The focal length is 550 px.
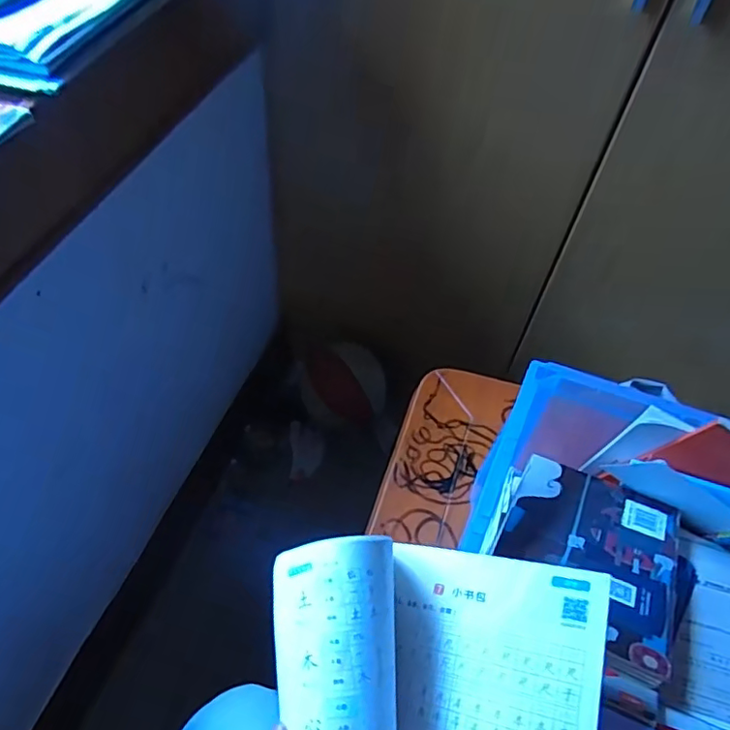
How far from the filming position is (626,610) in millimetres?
459

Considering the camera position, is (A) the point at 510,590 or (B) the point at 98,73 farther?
(B) the point at 98,73

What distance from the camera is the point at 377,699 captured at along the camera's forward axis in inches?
13.06

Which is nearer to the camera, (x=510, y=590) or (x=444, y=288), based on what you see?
(x=510, y=590)

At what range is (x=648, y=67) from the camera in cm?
80.4

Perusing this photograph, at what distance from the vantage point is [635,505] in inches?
22.50

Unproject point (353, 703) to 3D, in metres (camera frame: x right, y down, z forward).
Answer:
(-0.006, 0.220, 0.324)

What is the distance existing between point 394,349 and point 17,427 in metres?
0.699

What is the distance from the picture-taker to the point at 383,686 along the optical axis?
0.337 metres

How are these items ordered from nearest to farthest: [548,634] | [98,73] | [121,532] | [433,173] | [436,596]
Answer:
[548,634] < [436,596] < [98,73] < [121,532] < [433,173]

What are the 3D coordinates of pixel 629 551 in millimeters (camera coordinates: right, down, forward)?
(243, 177, 517)

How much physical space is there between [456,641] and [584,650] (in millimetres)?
85

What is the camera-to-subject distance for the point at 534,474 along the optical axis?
0.590 metres

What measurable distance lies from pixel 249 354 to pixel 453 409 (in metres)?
0.537

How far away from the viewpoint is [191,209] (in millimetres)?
837

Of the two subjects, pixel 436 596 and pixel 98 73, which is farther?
pixel 98 73

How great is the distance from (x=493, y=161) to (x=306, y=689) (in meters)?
0.812

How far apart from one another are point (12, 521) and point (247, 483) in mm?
596

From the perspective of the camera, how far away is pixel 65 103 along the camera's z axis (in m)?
0.549

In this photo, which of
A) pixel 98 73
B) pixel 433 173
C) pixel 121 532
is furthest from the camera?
pixel 433 173

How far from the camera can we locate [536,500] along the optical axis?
557 mm

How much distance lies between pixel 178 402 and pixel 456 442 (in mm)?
496

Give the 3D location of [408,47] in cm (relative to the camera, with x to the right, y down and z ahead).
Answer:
(5.2, -42.5, 88.8)
